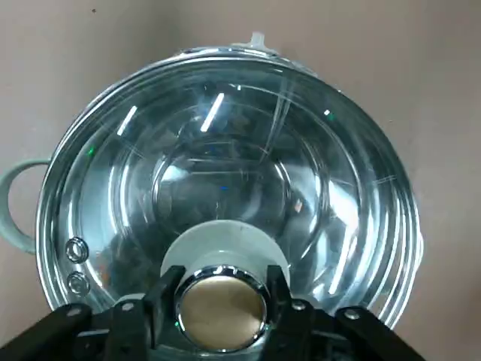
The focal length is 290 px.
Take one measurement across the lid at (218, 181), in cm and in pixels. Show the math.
True span: about 21.2 cm
Opposite edges: (47, 173), (410, 191)
Apparent span = sqrt((410 - 47)^2 + (191 - 173)^2) = 363 px
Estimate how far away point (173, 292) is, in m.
0.13
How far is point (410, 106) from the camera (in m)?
0.32
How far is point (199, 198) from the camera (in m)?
0.22
